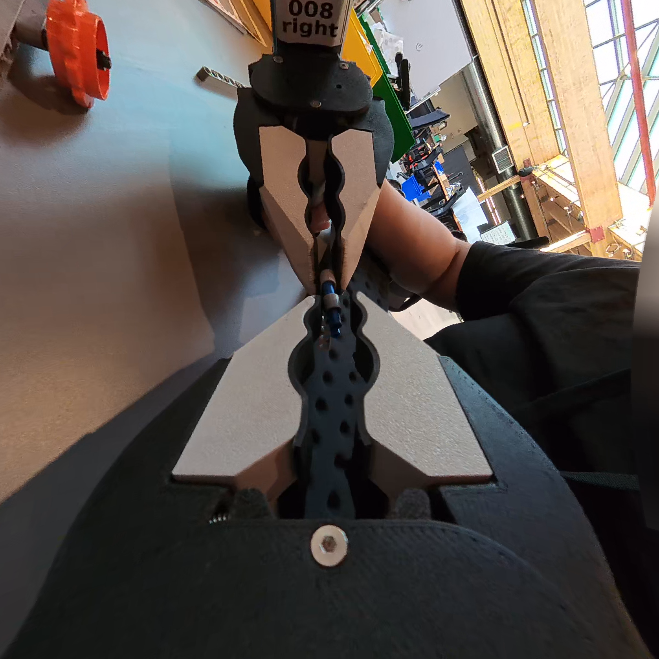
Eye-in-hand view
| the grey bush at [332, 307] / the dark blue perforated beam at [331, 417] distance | 7.9cm |
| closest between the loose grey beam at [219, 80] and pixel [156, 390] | Pixel [156, 390] |
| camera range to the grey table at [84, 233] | 13.1cm |
